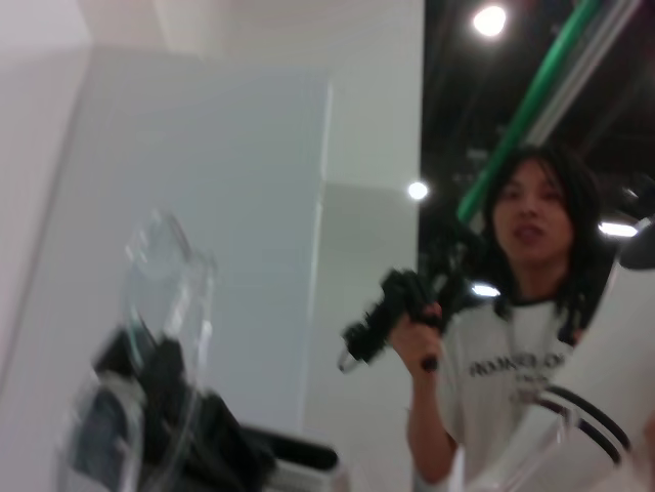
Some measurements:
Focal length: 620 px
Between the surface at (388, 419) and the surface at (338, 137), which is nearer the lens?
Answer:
the surface at (388, 419)
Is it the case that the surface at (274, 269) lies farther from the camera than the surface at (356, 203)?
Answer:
no
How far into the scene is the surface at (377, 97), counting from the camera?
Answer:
2.20m
